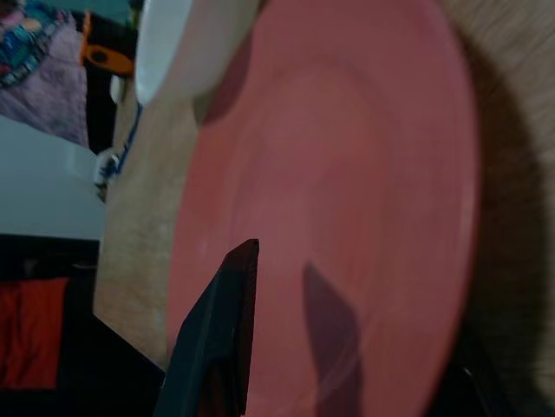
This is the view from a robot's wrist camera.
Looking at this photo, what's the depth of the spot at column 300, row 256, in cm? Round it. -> Around 13 cm.
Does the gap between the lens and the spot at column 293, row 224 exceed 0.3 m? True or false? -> False
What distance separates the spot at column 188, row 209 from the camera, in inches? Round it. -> 9 in.
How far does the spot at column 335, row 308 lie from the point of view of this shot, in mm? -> Maybe 110 mm.
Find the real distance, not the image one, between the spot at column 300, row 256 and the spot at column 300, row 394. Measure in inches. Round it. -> Approximately 2 in.
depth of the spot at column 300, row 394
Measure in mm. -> About 115 mm.
